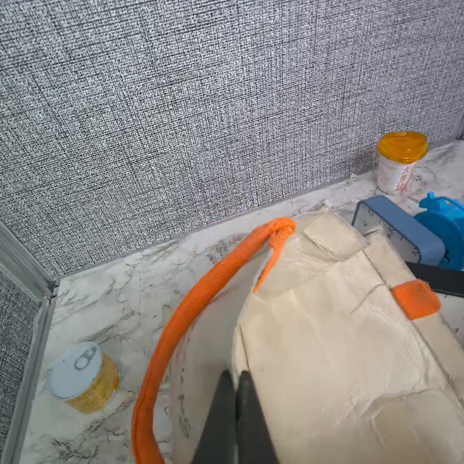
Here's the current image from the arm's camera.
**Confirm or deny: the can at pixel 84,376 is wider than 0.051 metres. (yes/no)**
yes

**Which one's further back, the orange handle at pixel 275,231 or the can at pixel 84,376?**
the can

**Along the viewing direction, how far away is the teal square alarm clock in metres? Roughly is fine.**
0.37 metres

